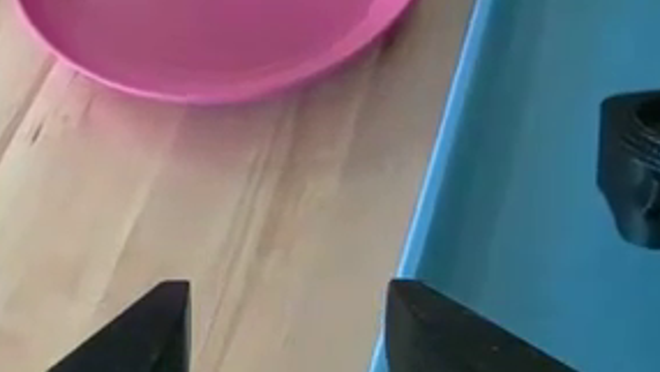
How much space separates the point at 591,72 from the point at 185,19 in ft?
0.74

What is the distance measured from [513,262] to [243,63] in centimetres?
17.6

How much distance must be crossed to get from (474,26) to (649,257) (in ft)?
0.47

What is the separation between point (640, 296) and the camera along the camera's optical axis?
36.1 centimetres

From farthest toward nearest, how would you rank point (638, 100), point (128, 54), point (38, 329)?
1. point (128, 54)
2. point (38, 329)
3. point (638, 100)

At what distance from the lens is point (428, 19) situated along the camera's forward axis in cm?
43.6

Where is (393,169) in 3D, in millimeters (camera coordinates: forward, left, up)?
(393, -31, 8)

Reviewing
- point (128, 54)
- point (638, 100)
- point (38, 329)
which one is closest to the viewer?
point (638, 100)

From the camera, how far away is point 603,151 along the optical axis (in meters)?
0.26

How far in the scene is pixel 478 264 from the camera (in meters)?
0.37

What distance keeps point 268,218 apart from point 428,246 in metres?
0.08

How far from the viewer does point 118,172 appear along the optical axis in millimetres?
391

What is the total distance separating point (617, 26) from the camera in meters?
0.43

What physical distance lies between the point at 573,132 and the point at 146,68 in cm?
22.9

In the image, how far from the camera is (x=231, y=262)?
1.209 ft

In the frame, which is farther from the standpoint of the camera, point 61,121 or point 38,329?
point 61,121

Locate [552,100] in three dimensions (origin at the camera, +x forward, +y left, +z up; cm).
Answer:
(40.9, -11.4, 4.5)

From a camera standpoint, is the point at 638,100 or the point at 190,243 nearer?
the point at 638,100

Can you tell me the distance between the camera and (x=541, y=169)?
390 mm

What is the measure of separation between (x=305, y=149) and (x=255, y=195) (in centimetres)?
3.7

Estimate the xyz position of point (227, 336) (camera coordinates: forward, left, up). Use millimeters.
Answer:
(352, 49, -71)

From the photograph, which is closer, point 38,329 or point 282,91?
point 38,329

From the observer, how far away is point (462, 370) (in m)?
0.08
